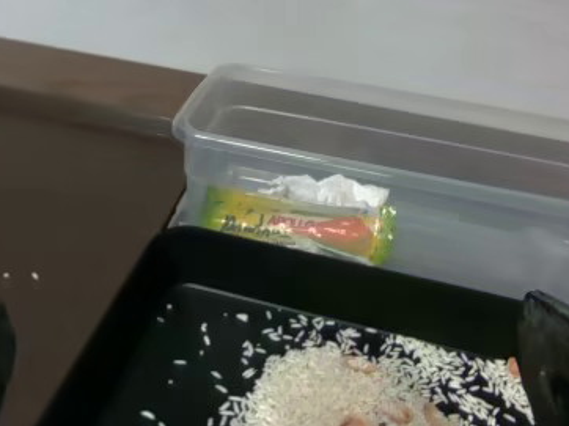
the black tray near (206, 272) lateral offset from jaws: left 3 cm
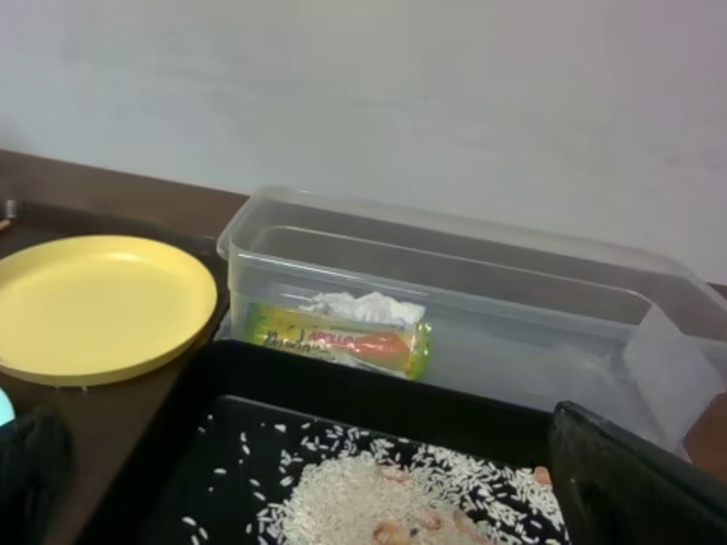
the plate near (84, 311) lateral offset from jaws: left 17 cm
